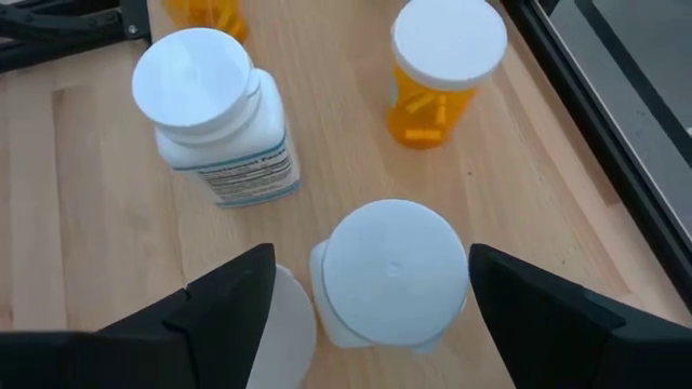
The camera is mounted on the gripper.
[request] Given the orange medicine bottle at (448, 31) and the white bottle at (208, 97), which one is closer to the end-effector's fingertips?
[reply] The white bottle
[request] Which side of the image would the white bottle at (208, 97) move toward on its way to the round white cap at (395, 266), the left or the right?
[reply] Right
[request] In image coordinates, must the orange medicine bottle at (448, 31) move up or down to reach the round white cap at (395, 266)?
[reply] Down
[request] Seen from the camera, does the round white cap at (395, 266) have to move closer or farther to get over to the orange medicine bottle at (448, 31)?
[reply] Farther
